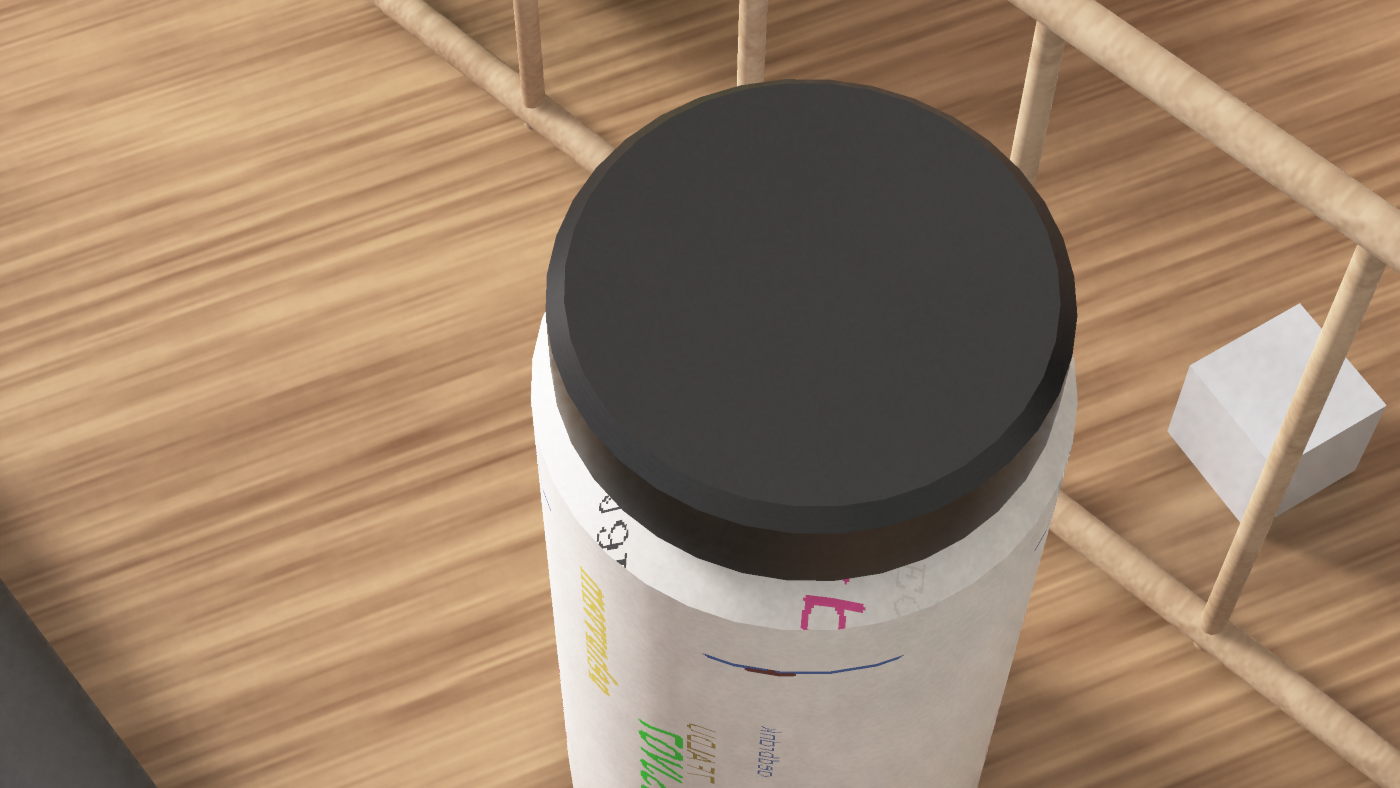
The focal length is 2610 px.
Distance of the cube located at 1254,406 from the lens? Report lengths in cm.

Approximately 39.0 cm

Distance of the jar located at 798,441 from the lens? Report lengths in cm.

Approximately 26.0 cm

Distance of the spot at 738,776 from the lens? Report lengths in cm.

Approximately 31.1 cm

